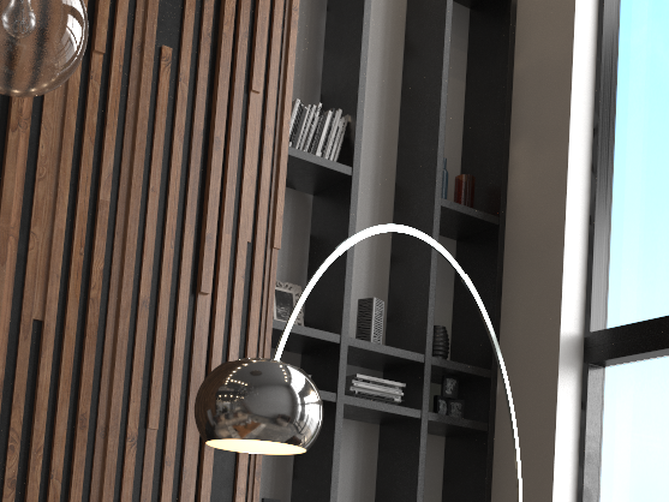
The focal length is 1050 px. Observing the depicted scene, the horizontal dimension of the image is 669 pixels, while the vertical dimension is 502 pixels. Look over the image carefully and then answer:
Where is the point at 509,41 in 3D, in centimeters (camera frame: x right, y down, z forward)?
(93, -108, 603)

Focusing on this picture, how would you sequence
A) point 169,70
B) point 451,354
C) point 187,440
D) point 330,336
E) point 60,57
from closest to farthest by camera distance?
point 60,57 → point 187,440 → point 169,70 → point 330,336 → point 451,354

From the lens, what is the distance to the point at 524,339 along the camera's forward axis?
17.7ft

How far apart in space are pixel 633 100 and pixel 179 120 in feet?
7.83

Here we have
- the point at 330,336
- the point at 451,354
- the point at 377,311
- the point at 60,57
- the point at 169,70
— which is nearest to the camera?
the point at 60,57

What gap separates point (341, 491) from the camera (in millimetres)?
5157

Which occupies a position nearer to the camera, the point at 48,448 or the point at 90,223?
the point at 48,448

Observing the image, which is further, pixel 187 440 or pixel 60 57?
pixel 187 440

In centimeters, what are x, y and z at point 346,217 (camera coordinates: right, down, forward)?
(5, -15, 515)

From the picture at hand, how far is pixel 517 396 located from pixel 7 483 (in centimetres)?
265

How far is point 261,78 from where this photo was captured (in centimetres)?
480

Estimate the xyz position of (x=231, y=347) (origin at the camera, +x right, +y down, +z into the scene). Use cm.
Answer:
(-43, 40, 441)

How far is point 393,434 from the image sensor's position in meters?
5.27

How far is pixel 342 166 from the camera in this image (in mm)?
5185

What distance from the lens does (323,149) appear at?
5.21m

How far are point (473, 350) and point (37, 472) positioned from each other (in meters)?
2.60

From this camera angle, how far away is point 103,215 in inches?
166

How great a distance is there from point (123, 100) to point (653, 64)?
2.68 m

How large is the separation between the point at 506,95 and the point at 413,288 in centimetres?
122

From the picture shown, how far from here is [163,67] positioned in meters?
4.54

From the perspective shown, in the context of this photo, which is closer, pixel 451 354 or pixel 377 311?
pixel 377 311

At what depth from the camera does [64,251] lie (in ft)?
13.5

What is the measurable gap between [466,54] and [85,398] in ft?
10.8
